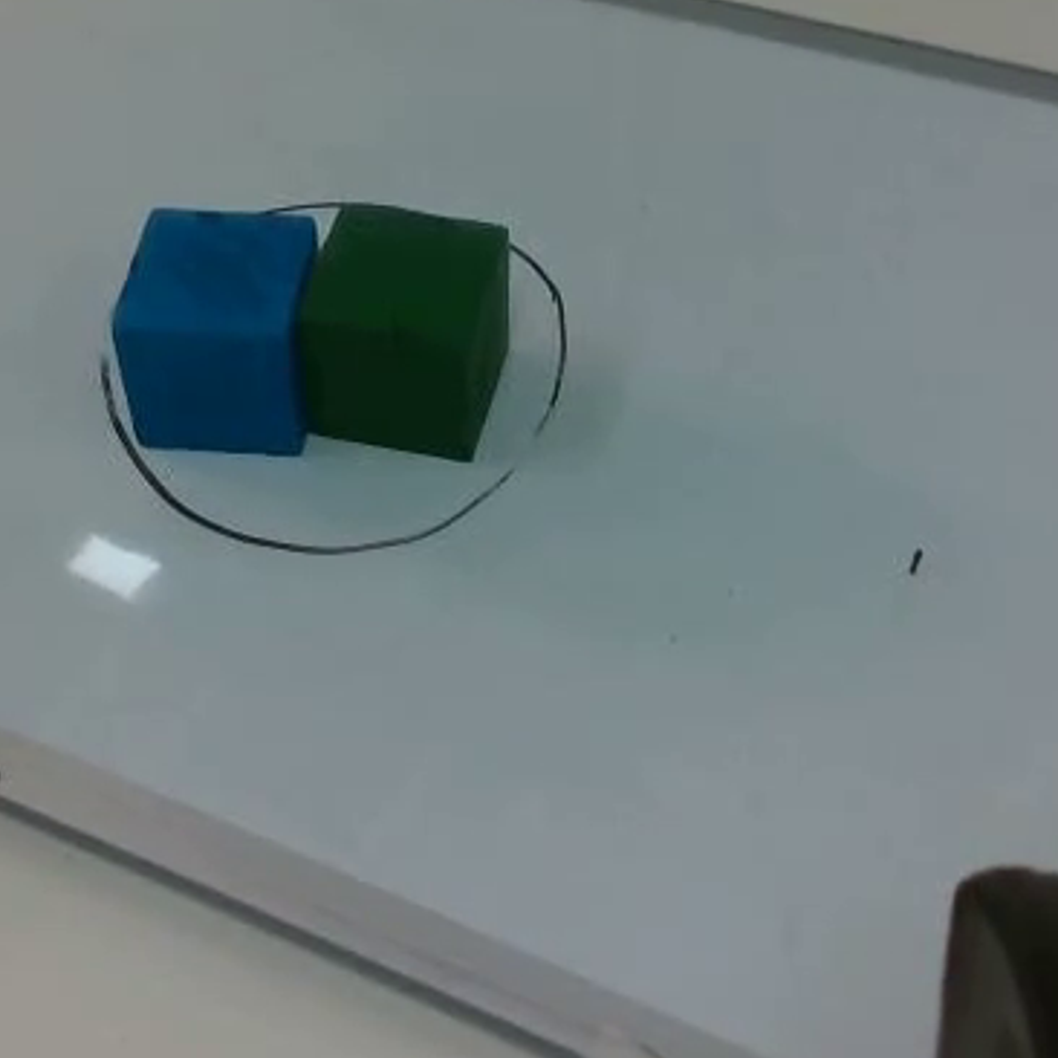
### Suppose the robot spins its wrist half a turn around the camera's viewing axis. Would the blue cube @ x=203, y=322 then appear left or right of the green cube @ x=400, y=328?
Right.

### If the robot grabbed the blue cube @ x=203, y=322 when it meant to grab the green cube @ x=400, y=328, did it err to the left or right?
Left.

